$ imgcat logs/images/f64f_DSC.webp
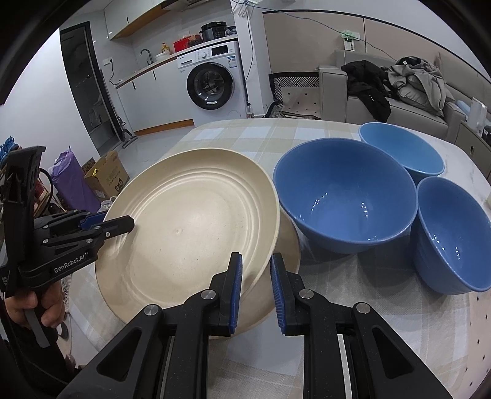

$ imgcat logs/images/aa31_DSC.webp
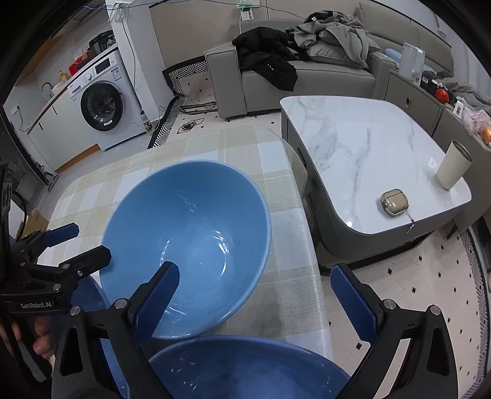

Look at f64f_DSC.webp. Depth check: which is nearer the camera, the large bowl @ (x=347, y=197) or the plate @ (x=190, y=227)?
the plate
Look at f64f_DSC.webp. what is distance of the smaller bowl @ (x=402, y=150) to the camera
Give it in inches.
11.5 inches
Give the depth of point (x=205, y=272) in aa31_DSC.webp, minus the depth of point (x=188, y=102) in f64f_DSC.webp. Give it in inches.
-63.7 inches
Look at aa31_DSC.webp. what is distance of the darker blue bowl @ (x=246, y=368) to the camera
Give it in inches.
5.0 inches
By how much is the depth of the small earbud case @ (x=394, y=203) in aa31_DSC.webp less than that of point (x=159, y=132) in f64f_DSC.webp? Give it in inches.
75.7 inches
